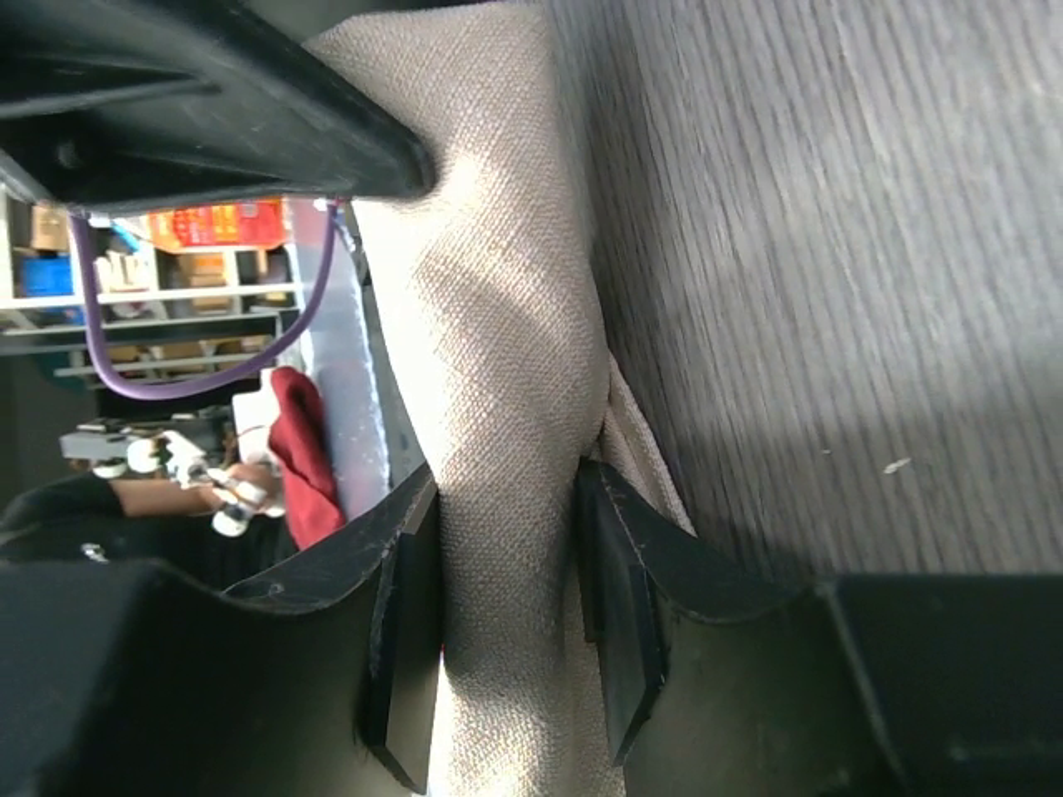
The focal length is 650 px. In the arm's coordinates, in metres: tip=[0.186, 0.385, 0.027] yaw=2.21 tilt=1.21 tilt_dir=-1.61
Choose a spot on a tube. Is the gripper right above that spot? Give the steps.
Tube: at (507, 415)
Going straight down, the gripper lands at: (593, 464)
Error right in the picture ≈ 0.024 m, ignoring height (the point only appears left of the landing spot because of the viewpoint)
Error up in the picture ≈ 0.022 m
Picture right, in the arm's axes = (cos(yaw), sin(yaw)) = (cos(2.21), sin(2.21)) = (-0.597, 0.803)
Picture up, in the arm's axes = (-sin(yaw), cos(yaw)) = (-0.803, -0.597)
Move = error right × picture right + error up × picture up = 0.024 × (-0.597, 0.803) + 0.022 × (-0.803, -0.597) = (-0.032, 0.006) m
Target = tip + move = (0.186, 0.385) + (-0.032, 0.006) = (0.154, 0.391) m
Length of the move = √((-0.032)² + 0.006²) = 0.033 m
Lined up (within 0.02 m)? 0.033 ≥ 0.02, so no
